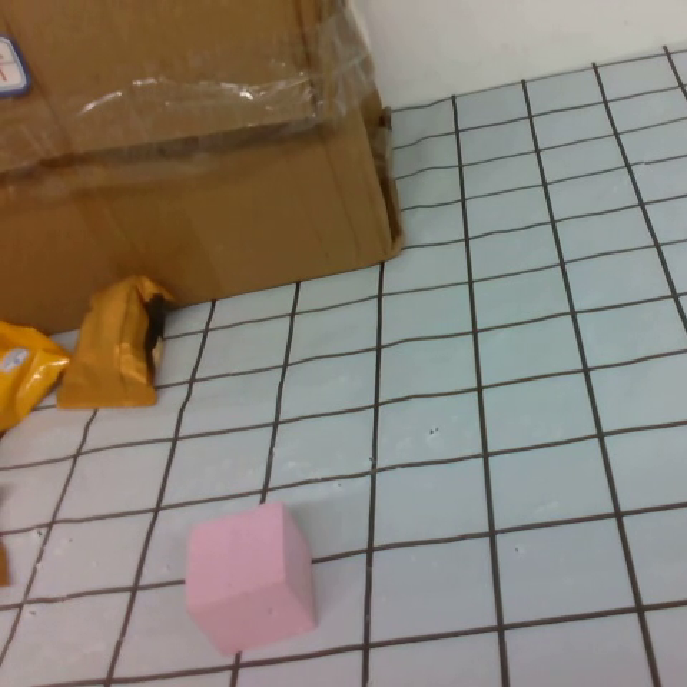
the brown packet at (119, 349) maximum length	0.066 m
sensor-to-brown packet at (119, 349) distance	0.431 m
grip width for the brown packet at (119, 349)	0.043 m
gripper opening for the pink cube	0.050 m
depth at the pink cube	0.326 m
